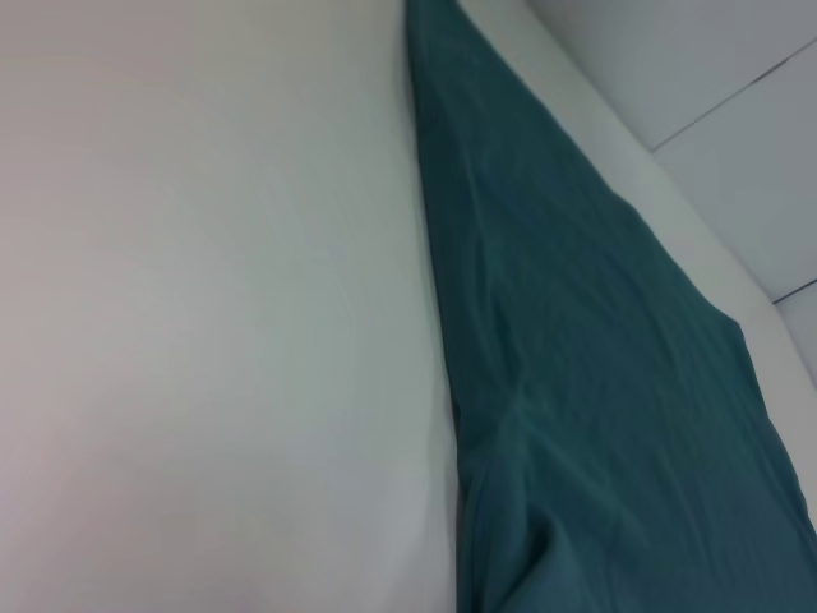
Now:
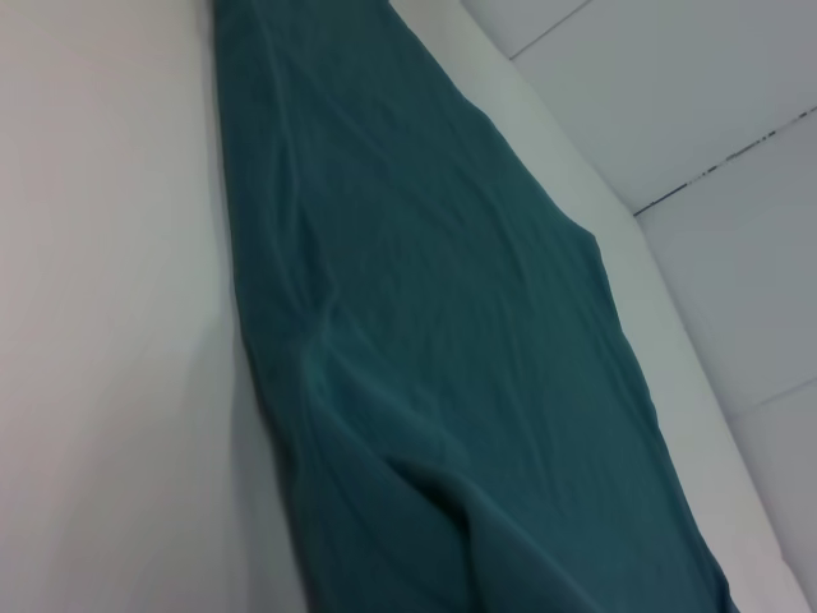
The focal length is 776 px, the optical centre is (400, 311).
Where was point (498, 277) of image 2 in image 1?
[651, 360]
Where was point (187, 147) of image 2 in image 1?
[407, 243]
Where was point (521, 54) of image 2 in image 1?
[661, 147]
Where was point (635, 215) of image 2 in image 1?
[774, 302]
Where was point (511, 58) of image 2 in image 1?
[651, 150]
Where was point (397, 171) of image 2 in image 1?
[561, 260]
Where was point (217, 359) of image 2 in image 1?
[440, 420]
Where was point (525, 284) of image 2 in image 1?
[675, 367]
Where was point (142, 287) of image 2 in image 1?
[387, 359]
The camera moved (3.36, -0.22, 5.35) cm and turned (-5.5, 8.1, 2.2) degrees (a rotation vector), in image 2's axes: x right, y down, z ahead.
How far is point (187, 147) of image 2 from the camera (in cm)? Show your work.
Match in image 1: (407, 243)
Lens distortion: small
With the camera's turn undone = (407, 243) rotated by (5.5, -8.1, -2.2) degrees = (292, 168)
Disparity in x = 292 - 187 = 105 px
Pixels from centre = 292 - 400 = -108 px
Depth = (focal length × move right - pixels from centre × move ahead) / disparity = (776 × 3.36 - (-108) × 5.35) / 105 = (2607.36 - (-577.8)) / 105 = 3185.16 / 105 = 30.3 cm
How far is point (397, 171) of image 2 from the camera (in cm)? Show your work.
Match in image 1: (561, 260)
Lens distortion: small
With the camera's turn undone = (561, 260) rotated by (5.5, -8.1, -2.2) degrees = (447, 182)
Disparity in x = 447 - 397 = 50 px
Pixels from centre = 447 - 400 = 47 px
Depth = (focal length × move right - pixels from centre × move ahead) / disparity = (776 × 3.36 - 47 × 5.35) / 50 = (2607.36 - 251.45) / 50 = 2355.91 / 50 = 47.1 cm
